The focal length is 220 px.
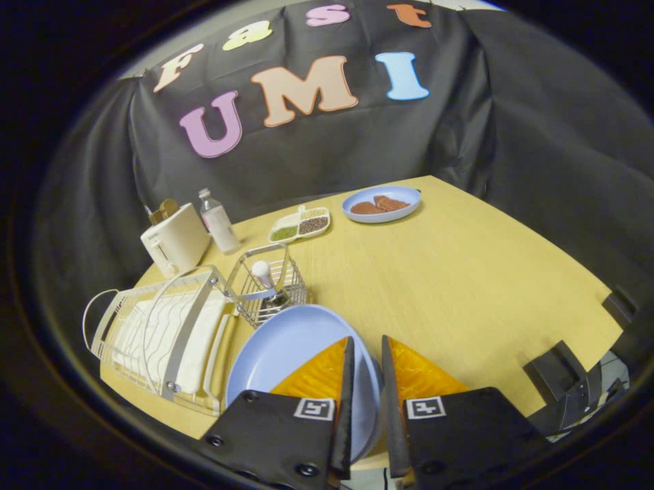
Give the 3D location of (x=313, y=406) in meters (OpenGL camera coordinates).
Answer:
(-0.010, -0.072, -0.065)

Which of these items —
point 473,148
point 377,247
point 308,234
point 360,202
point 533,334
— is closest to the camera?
point 533,334

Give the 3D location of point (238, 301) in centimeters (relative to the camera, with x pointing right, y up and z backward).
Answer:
(-10.7, -7.4, -24.3)

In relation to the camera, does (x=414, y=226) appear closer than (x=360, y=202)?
Yes

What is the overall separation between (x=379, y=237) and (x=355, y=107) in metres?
0.611

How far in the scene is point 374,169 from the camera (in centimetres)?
78.7

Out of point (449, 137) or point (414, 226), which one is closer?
point (414, 226)

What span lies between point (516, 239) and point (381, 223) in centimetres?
28.7

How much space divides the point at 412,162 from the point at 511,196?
0.453m

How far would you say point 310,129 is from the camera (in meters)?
0.718

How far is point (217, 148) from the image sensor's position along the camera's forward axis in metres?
0.749

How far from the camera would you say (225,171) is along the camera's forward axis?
804 mm

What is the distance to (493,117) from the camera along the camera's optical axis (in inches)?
22.64

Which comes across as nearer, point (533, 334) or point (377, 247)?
point (533, 334)

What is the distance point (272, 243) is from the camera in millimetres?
528

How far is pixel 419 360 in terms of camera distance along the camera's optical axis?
0.328 feet

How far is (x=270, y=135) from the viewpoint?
730 millimetres

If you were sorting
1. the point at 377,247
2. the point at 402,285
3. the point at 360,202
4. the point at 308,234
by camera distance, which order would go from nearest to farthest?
1. the point at 402,285
2. the point at 377,247
3. the point at 308,234
4. the point at 360,202

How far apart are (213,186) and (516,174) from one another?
1.241 meters

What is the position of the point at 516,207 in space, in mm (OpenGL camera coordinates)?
(752, 193, -652)

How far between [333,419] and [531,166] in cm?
96.1

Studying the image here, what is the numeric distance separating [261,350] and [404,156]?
822 millimetres

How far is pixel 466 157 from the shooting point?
2.305 ft
